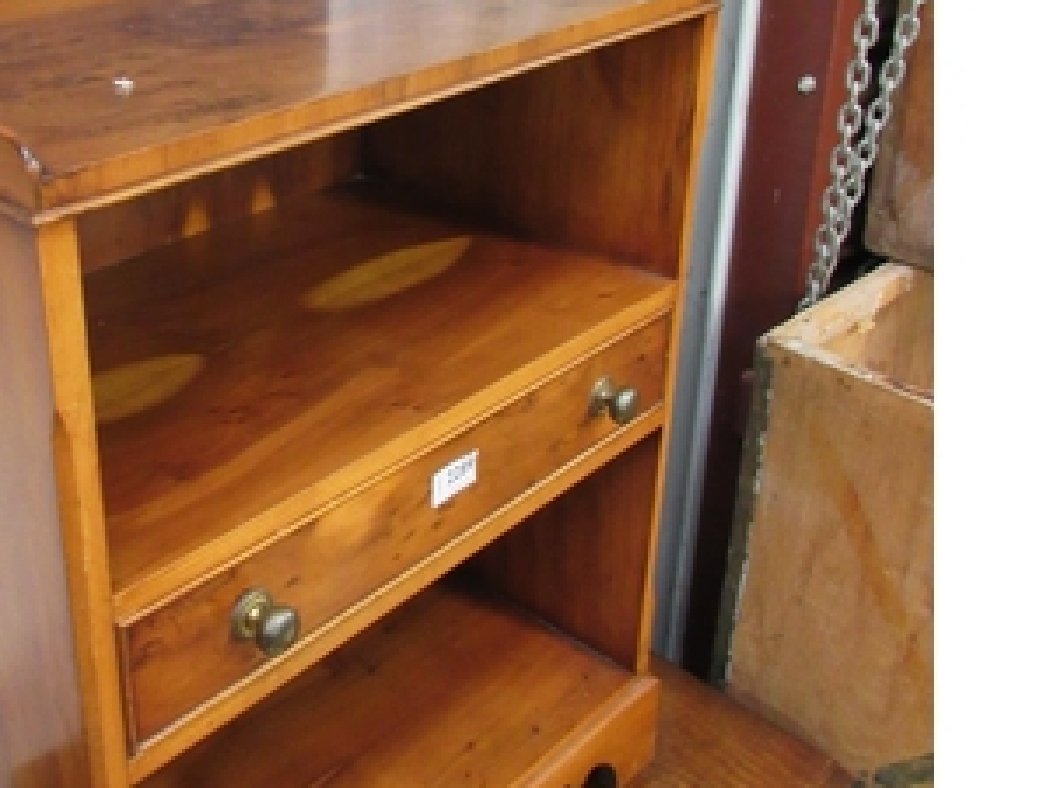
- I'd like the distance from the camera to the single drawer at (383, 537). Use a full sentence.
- In this image, the depth of the single drawer at (383, 537) is roughly 99.3 cm.
